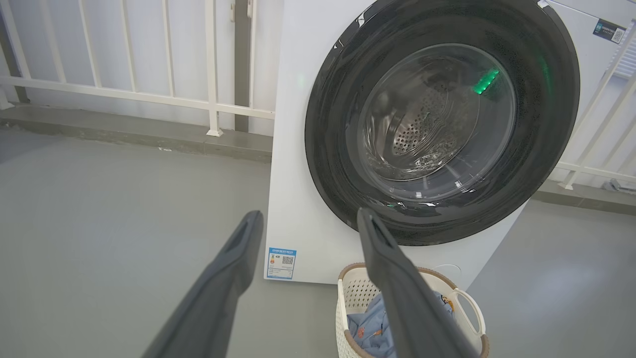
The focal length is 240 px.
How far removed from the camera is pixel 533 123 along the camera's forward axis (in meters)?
0.41

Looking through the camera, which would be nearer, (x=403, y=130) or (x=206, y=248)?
(x=403, y=130)

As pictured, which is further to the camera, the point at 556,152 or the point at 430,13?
the point at 556,152

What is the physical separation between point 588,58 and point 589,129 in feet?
4.07

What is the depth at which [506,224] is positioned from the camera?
55.5 cm

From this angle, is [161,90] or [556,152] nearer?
[556,152]

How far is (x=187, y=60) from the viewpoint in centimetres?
104.1

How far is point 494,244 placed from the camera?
58.4cm

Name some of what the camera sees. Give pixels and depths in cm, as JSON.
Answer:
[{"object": "white railing", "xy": [149, 94], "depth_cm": 109.3}]

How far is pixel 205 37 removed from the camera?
995 millimetres

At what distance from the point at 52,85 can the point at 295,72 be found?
4.348ft

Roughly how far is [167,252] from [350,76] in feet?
2.11

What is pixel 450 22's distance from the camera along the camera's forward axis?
0.34 metres

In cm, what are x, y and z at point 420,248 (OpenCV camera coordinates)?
(24.5, 17.9, 58.3)

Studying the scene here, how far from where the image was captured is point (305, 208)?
0.50 metres

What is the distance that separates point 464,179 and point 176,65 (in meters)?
1.16

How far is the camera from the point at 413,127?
47.3 cm

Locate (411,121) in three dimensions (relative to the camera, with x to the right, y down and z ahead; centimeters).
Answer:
(17.9, -9.8, 46.6)
